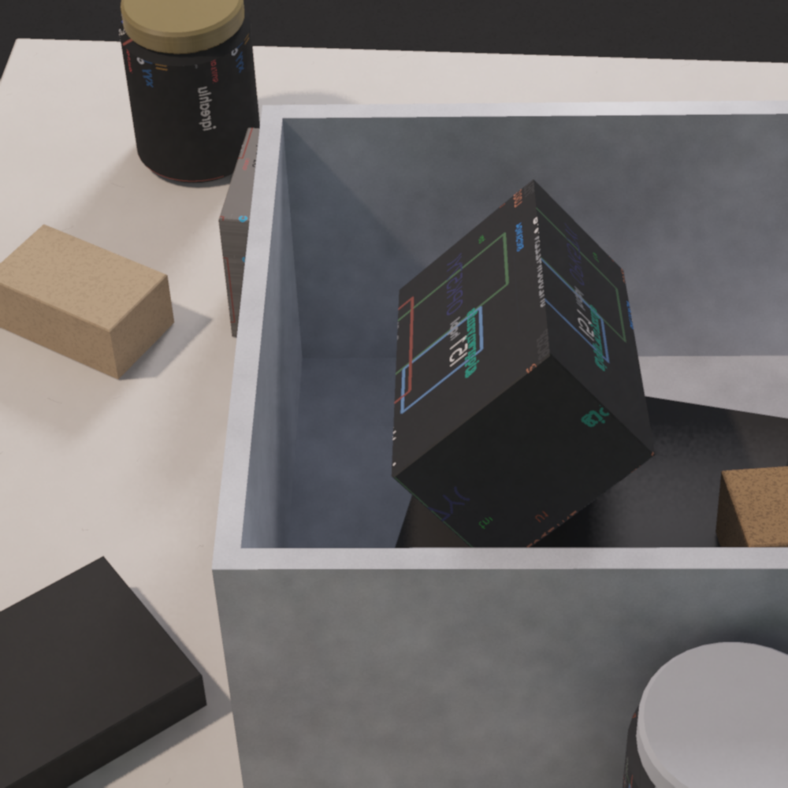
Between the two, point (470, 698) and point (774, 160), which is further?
point (774, 160)

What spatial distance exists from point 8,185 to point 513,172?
36.9 cm

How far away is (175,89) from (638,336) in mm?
310

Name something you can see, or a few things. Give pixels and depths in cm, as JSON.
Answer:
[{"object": "jar", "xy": [189, 84], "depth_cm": 115.5}]

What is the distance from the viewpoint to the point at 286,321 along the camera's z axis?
1.000 m

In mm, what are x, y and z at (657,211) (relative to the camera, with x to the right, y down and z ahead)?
(136, -94, 1020)

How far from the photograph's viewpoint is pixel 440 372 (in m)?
0.853

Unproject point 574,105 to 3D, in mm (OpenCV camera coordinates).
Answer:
(90, -144, 983)

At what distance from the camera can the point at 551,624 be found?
2.624ft

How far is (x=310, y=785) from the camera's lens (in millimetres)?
886

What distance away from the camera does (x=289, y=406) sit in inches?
40.03

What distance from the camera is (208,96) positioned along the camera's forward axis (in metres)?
1.165

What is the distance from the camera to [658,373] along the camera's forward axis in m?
1.085

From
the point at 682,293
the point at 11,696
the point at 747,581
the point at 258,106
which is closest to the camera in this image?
the point at 747,581

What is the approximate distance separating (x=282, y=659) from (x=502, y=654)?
0.091 meters

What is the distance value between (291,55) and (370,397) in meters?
0.326

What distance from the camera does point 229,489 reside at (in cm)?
80.8

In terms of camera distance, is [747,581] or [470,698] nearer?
[747,581]
